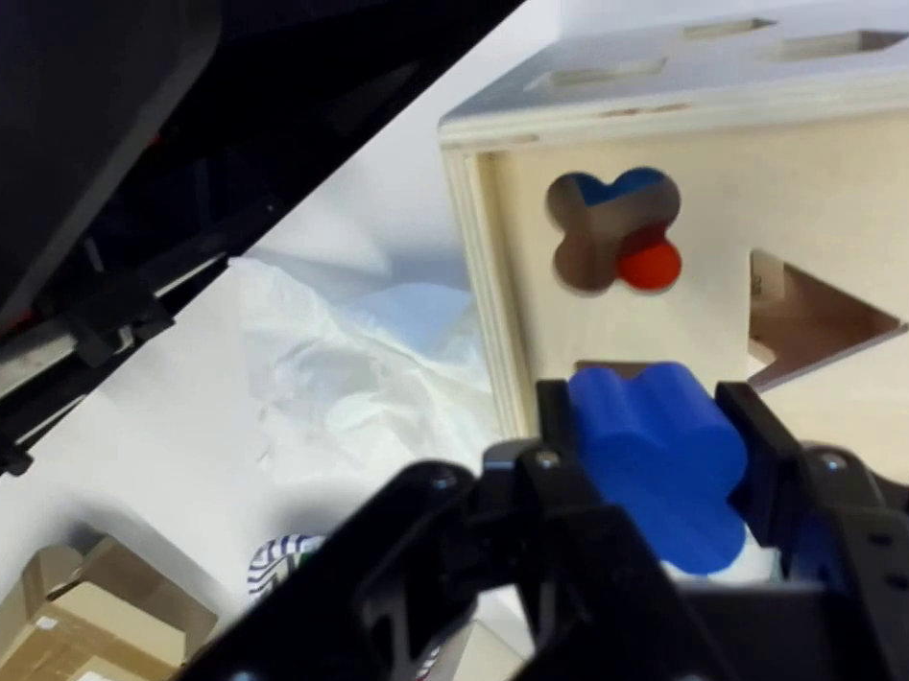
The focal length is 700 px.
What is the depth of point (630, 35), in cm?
28.8
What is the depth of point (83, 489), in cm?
57.7
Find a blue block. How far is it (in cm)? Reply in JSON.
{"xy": [663, 449], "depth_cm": 14.3}
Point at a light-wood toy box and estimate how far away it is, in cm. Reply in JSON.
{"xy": [821, 116], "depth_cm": 17.3}
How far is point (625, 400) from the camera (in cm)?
15.7
